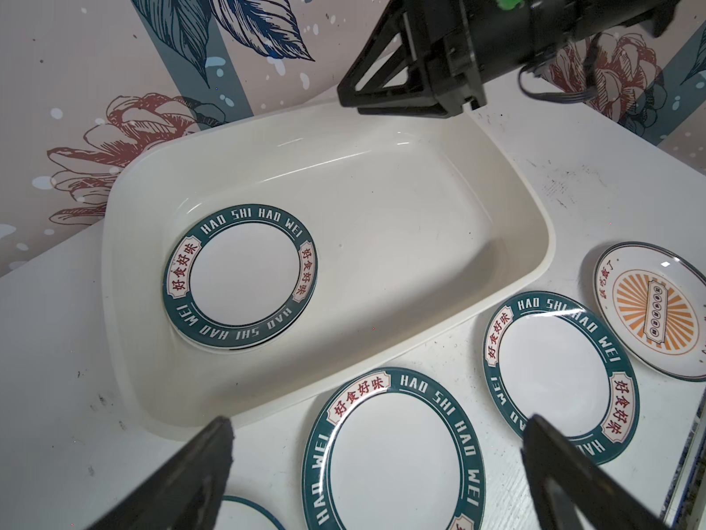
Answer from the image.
Which object has the greater depth, the spot at [628, 119] or the spot at [24, 44]? Reply in plain English.
Of the spot at [628, 119] and the spot at [24, 44], the one farther from the camera is the spot at [628, 119].
Say how far the spot at [628, 119] is from the spot at [24, 44]. Roughly is fine. Reply in plain English.
The distance of the spot at [628, 119] from the spot at [24, 44] is about 36 inches.
Is the spot at [345, 197] in front of the spot at [310, 280], as seen from the camera? Answer yes or no.
no
Who is nearer to the camera, the spot at [332, 416] or the spot at [489, 187]? Reply in plain English.
For the spot at [332, 416] versus the spot at [489, 187], closer to the camera is the spot at [332, 416].
